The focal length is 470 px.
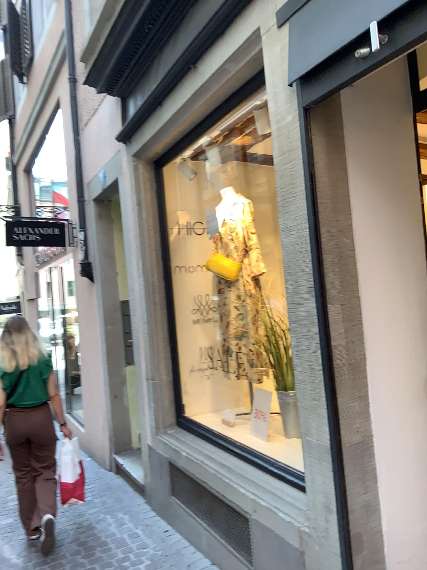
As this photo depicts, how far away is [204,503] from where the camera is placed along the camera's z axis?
9.48ft

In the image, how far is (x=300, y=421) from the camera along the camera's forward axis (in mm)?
1928

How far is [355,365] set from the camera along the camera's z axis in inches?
72.9

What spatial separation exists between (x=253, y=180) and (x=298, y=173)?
263 centimetres

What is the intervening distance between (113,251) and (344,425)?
351 cm

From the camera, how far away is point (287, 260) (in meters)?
1.94

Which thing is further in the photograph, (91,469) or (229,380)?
(91,469)

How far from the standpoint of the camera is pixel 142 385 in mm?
3629

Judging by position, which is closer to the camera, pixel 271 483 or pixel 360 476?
pixel 360 476

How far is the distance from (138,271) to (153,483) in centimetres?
164

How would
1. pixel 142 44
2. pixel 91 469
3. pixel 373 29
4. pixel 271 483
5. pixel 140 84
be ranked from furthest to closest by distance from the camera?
1. pixel 91 469
2. pixel 140 84
3. pixel 142 44
4. pixel 271 483
5. pixel 373 29

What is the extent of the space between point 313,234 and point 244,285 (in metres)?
1.54

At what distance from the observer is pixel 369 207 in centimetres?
193

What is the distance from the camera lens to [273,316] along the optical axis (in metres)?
3.08

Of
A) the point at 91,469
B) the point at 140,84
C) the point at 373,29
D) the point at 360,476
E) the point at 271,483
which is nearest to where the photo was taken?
the point at 373,29

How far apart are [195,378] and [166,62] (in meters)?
2.27

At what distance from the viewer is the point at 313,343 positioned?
182 cm

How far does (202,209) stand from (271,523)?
2.34 m

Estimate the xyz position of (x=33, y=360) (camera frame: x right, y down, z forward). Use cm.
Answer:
(-129, 55, 338)

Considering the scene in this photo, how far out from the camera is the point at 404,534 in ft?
6.28

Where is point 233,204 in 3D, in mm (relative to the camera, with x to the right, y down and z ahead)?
(137, -562, 3402)

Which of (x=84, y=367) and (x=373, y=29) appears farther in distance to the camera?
(x=84, y=367)

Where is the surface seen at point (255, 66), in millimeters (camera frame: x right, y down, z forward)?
(190, -992, 2176)
